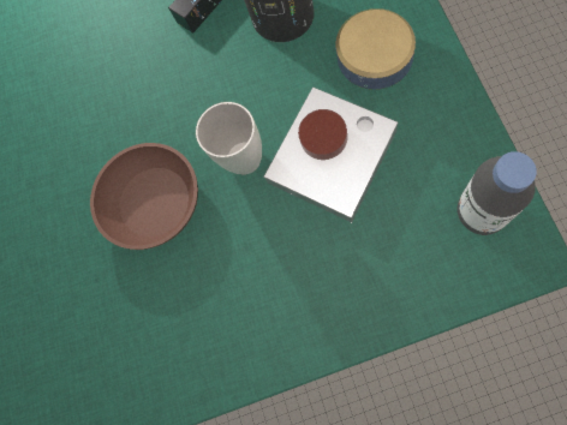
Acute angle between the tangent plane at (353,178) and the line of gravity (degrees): 90 deg
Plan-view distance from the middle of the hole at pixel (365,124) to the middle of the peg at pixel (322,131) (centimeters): 4.5 cm
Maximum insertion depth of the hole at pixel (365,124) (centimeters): 0.9 cm
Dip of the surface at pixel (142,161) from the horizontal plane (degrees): 56 deg
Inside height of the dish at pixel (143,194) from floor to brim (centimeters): 2.8 cm
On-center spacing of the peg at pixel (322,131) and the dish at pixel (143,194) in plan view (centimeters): 19.3 cm
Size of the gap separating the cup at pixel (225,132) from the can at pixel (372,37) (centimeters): 11.8 cm
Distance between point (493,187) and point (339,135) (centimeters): 16.5 cm
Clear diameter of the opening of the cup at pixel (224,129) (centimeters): 5.3 cm
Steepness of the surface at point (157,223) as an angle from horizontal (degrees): 0 deg
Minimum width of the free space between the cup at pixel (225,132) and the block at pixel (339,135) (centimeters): 1.2 cm
